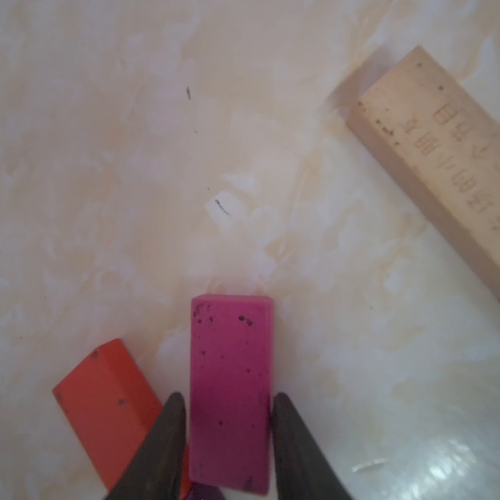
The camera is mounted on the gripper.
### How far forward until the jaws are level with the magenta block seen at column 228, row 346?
1.0cm

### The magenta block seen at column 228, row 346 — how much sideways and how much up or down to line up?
0.0cm right, 1.5cm up

